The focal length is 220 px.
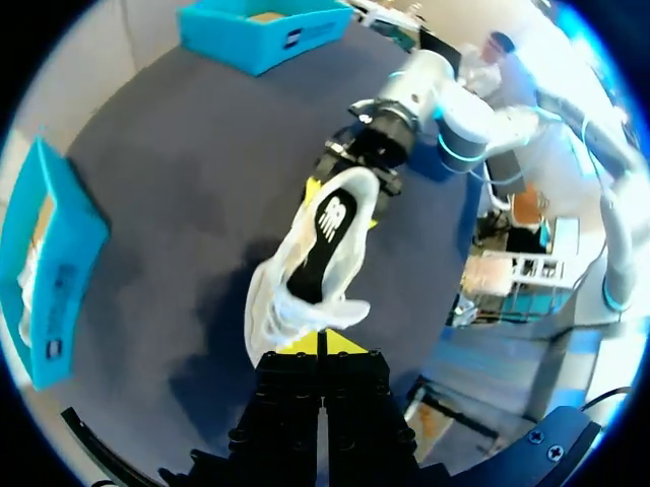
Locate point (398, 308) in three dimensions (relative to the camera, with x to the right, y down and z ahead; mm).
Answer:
(137, 111, 365)

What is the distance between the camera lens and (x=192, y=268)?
271 mm

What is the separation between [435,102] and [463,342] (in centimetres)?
72.1

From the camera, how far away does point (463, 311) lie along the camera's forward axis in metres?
0.939

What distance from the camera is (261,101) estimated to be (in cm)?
33.2

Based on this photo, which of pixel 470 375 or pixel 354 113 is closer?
pixel 354 113

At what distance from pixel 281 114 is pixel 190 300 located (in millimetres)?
358

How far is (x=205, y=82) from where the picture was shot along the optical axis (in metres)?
0.299

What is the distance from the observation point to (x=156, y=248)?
0.254 metres

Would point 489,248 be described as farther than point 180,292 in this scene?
Yes

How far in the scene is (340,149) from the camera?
285 mm

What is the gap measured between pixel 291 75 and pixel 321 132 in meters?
0.181

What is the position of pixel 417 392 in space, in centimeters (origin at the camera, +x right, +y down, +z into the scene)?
(47.1, 71.8, 81.9)

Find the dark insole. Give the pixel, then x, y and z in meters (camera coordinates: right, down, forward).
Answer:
[317,259], at (-0.008, 0.015, 0.296)

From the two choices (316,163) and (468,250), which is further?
(468,250)

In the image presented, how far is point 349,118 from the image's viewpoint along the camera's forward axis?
388mm

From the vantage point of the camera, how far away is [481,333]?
563 mm

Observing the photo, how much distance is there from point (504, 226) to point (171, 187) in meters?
2.406
